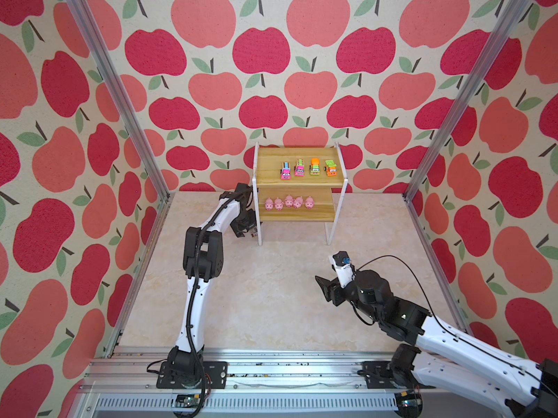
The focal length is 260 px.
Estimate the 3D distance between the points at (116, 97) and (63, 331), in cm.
74.5
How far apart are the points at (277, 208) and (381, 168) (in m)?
0.567
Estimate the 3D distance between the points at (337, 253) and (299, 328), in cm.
33.7
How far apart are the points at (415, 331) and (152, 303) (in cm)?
81.4
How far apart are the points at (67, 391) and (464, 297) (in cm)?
127.8
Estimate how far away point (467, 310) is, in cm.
90.3
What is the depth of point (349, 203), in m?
1.206
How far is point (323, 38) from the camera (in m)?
0.804
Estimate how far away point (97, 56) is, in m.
0.780
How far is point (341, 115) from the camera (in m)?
0.992
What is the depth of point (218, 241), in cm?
64.6
